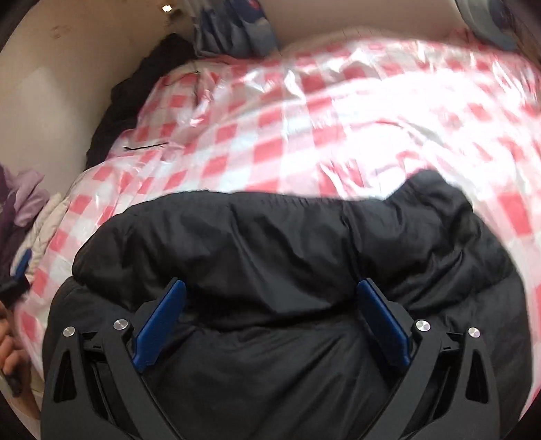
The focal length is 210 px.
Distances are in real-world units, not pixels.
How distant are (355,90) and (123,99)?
2.736ft

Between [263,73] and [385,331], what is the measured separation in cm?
76.5

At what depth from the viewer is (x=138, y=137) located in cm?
65.5

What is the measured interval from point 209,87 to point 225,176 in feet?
1.553

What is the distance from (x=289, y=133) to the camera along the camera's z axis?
394 millimetres

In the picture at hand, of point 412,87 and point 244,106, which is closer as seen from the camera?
point 412,87

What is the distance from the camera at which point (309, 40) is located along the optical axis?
62.5 centimetres

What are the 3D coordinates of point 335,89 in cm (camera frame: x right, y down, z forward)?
(15.9, -32.0, 43.8)

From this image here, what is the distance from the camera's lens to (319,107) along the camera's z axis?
41.9 cm

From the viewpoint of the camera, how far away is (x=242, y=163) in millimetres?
388

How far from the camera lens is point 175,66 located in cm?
69.5

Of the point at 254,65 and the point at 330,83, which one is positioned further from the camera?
the point at 254,65

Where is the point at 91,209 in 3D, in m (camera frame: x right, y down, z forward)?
(-0.538, -0.034, 0.475)

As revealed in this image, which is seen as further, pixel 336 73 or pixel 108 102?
pixel 108 102

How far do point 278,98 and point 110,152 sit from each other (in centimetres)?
65.5

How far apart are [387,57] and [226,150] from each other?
0.539 metres

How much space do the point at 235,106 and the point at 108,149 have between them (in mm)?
539

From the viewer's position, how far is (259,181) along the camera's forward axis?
34.5 centimetres

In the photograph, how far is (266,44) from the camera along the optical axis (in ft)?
2.138

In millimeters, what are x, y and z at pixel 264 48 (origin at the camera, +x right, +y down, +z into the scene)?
(-25, -695, 666)

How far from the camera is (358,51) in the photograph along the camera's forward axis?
0.474 metres
